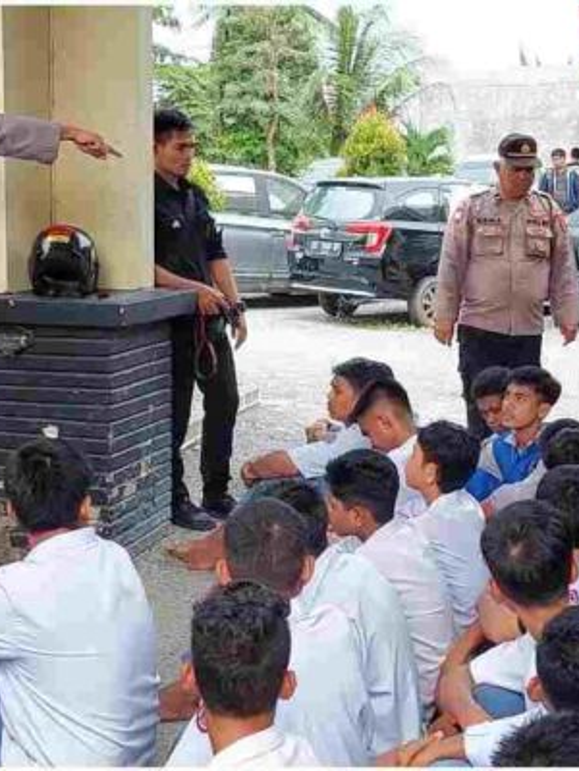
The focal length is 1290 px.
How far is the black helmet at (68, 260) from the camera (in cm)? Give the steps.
Endpoints: (63, 223), (63, 297)
Physical span ≈ 28.1 cm
Span in the image = 297 − 223 = 74 px
Distance = focal length × physical span ÷ span in the image = 1290 × 28.1 ÷ 74 = 489.9 cm
